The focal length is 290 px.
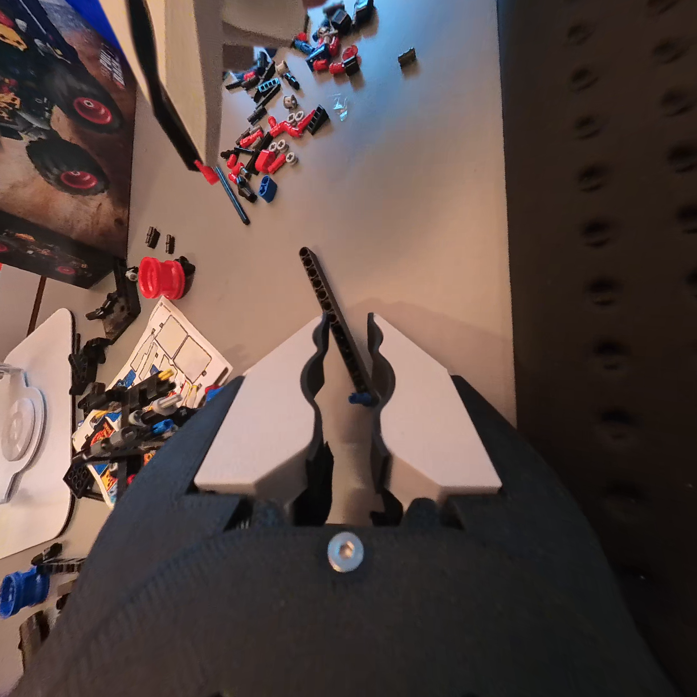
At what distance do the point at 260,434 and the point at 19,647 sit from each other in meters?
0.35

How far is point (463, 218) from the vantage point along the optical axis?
0.475ft

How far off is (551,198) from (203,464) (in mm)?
147

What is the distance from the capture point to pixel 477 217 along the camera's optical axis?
0.465 ft

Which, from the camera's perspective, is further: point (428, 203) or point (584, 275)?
point (428, 203)

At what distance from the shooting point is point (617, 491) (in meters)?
0.09

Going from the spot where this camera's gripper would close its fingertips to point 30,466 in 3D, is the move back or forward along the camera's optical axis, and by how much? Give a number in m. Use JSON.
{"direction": "forward", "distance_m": 0.135}

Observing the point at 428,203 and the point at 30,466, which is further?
the point at 30,466

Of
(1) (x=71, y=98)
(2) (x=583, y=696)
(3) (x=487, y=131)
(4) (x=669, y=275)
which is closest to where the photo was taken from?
(2) (x=583, y=696)

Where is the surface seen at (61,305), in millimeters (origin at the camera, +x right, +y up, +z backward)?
(-322, 48, -328)

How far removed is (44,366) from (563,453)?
1.477 ft

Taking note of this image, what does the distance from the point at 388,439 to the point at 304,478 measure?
0.02 metres

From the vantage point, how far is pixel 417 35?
0.18m

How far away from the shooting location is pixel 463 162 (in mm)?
150

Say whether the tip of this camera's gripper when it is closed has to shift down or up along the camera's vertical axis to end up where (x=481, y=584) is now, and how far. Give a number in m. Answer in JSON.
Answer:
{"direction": "down", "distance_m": 0.052}

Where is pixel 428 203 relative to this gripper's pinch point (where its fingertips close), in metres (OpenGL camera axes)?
(0.042, 0.061, -0.003)

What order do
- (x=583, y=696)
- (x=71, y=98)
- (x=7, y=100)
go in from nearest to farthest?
(x=583, y=696) → (x=7, y=100) → (x=71, y=98)

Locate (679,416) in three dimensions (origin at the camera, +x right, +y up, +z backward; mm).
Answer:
(97, -20, -85)

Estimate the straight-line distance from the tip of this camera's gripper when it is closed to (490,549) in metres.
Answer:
0.12

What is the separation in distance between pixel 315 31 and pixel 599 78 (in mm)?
208

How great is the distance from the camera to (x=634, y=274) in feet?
0.32

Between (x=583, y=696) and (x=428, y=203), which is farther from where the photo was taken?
(x=428, y=203)

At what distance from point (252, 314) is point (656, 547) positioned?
20.6cm

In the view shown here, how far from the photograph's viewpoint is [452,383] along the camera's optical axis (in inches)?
3.58

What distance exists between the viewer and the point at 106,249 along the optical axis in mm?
268

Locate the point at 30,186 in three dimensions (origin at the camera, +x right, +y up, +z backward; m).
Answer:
(-0.248, 0.127, -0.228)

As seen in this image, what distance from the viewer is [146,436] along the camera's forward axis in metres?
0.14
